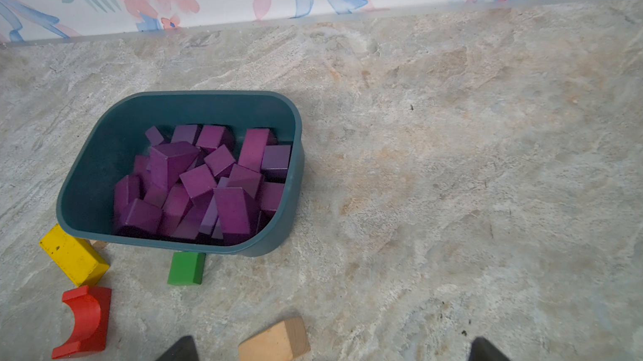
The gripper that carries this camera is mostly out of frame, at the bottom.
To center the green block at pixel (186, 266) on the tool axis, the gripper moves 16.2 centimetres left and 11.1 centimetres down.
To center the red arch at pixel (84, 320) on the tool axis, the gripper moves 26.6 centimetres left and 15.5 centimetres down.
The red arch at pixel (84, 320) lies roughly 33.8 centimetres from the fingertips.
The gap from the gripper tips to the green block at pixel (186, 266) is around 26.0 centimetres.
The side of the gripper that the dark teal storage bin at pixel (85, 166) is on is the left.
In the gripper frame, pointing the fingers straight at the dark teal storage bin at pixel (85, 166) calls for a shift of 28.0 centimetres left and 2.8 centimetres down.
